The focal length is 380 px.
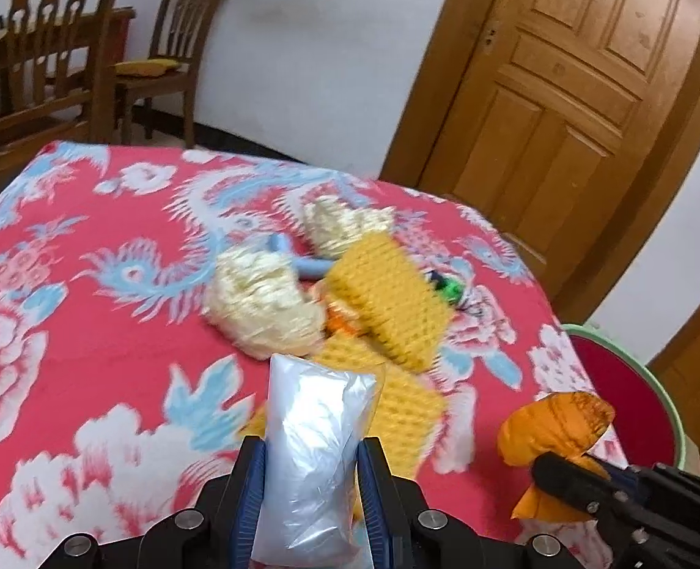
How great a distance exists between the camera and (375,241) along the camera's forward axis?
0.243 metres

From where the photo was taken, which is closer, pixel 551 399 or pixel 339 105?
pixel 551 399

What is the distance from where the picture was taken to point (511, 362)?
0.276m

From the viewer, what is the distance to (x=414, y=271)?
253mm

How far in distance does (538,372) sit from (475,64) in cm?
148.4

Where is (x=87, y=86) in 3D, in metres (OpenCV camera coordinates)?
(-0.693, -0.596, 0.757)

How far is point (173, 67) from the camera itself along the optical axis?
4.549 ft

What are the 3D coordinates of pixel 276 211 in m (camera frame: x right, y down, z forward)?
(-0.065, -0.067, 0.334)

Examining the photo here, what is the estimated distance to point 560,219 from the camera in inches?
54.75

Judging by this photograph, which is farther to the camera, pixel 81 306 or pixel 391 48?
pixel 391 48

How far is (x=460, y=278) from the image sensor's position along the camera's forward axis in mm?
347

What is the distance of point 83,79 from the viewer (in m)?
0.745

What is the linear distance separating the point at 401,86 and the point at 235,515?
1.446m

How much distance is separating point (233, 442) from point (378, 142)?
1413 mm

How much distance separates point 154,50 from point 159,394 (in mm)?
1975

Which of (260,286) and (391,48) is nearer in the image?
(260,286)

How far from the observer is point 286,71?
1.418 metres

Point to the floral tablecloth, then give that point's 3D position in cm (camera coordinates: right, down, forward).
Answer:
(18,360), at (-18.1, 3.3, 14.5)

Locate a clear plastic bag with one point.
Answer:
[315, 452]
